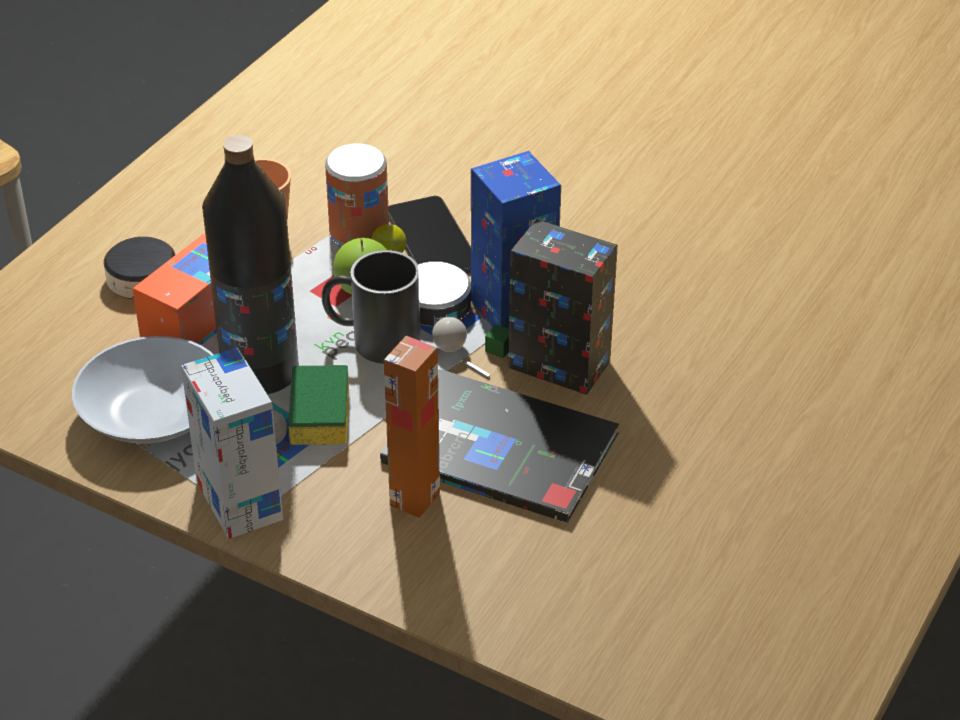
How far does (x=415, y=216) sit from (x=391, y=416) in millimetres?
511

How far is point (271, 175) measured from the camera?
232.6 cm

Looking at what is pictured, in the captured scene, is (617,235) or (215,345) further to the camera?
(617,235)

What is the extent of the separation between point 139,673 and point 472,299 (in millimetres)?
859

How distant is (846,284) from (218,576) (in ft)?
3.624

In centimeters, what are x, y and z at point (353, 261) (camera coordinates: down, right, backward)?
(-11.5, -14.7, -221.5)

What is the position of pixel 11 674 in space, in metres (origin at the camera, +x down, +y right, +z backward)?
(0.451, -0.672, -2.729)

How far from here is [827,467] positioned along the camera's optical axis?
2.045 m

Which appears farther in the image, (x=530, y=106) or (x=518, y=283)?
(x=530, y=106)

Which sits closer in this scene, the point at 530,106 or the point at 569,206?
the point at 569,206

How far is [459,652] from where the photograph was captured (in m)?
1.852

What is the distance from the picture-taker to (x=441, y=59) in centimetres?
264.8

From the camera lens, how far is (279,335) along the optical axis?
2083 millimetres

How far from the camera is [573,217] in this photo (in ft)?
7.798

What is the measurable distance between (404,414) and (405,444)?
42mm

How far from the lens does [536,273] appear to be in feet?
6.736

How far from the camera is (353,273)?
6.982ft
